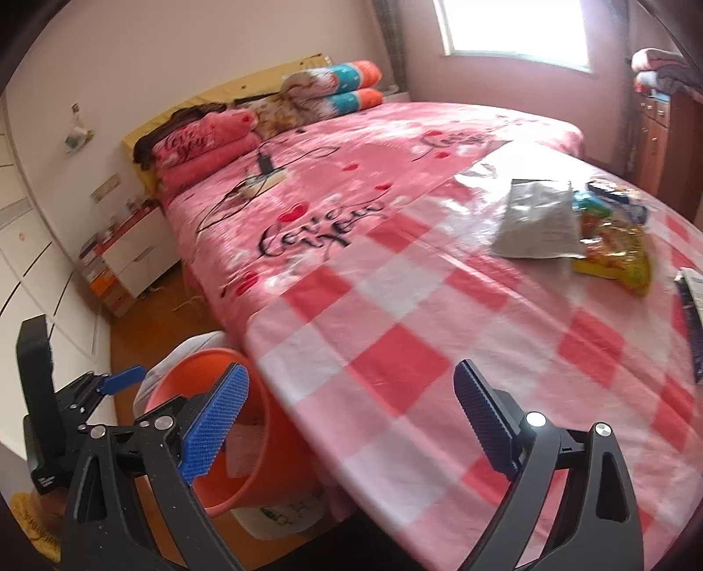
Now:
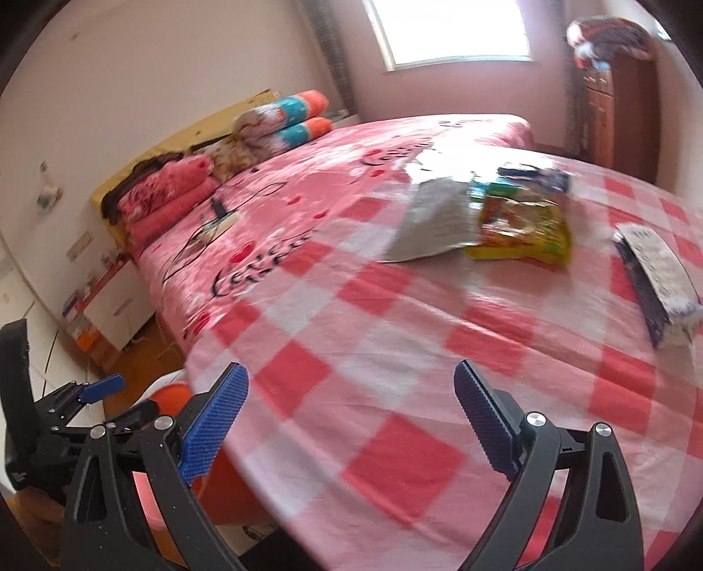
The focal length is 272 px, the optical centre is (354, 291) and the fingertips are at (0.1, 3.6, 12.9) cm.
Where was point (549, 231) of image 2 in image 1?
[636, 260]
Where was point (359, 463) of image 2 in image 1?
[481, 465]
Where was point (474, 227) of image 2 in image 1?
[578, 240]
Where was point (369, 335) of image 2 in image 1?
[487, 330]
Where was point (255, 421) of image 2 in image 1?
[357, 417]
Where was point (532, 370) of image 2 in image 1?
[621, 385]
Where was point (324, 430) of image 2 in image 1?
[444, 429]
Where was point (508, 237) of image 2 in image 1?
[605, 258]
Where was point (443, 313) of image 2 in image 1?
[553, 319]
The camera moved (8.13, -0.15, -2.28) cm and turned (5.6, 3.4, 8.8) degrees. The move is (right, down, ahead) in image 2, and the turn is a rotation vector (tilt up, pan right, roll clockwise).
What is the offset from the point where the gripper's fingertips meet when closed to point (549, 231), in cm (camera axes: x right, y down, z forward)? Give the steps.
Same point in image 1: (636, 260)
Lens distortion: too large to triangulate
Depth ≈ 18.9 cm
Right of the camera ≈ 17.2 cm
Down from the camera ≈ -5.3 cm
From the fingertips = (right, down, depth) - fingertips = (17.2, -5.3, 18.9) - (0.1, 3.6, 12.9) = (17.1, -8.9, 6.0) cm
Between the fingers? no
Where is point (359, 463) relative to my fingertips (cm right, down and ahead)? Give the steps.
Same point in image 1: (481, 465)
Lens distortion: too large to triangulate
Depth ≈ 14.0 cm
Right of the camera ≈ 0.3 cm
Down from the camera ≈ 10.4 cm
From the fingertips = (right, down, depth) - fingertips = (0.3, 10.4, 14.0) - (0.1, 3.6, 12.9) = (0.2, 6.8, 1.1) cm
Between the fingers? no
